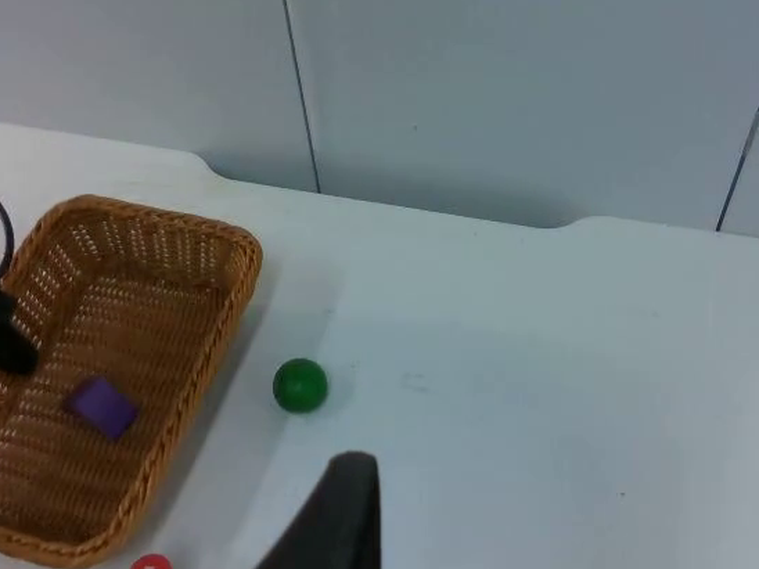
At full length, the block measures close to 5.0 cm.
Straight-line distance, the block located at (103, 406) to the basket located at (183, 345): 9.3 cm.
